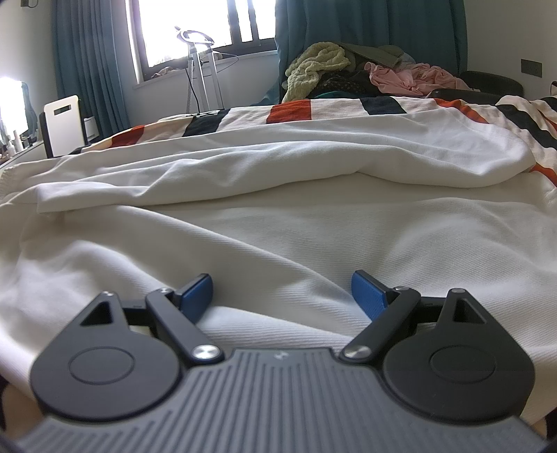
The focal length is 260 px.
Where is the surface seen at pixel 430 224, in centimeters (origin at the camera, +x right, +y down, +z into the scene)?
(11.6, 0.6, 18.1)

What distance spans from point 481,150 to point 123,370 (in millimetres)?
413

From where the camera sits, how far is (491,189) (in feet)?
0.70

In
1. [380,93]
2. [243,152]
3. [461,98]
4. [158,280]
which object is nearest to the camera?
[158,280]

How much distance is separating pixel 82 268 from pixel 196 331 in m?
0.17

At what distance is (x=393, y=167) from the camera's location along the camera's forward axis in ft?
0.75

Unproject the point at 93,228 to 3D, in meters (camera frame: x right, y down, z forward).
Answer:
(-0.191, 0.012, 0.210)

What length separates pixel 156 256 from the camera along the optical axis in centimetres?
17.7

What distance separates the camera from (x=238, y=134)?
409 mm

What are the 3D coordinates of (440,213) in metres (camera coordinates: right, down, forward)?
(0.132, -0.003, 0.189)

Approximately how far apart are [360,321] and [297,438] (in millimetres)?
87

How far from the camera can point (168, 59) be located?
5.129 feet

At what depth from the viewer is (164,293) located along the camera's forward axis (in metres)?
0.09

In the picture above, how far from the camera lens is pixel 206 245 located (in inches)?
6.70

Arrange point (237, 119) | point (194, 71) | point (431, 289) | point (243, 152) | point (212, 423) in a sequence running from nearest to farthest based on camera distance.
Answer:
point (212, 423) < point (431, 289) < point (243, 152) < point (237, 119) < point (194, 71)

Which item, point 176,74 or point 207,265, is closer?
point 207,265

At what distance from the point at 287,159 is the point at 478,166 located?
0.23 m

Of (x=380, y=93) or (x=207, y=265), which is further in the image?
(x=380, y=93)

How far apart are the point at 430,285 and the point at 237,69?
1.73 metres

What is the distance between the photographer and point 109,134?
5.183 ft

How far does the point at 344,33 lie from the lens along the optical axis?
132.7 centimetres

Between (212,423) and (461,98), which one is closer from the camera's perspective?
(212,423)

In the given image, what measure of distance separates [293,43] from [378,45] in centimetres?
56.5
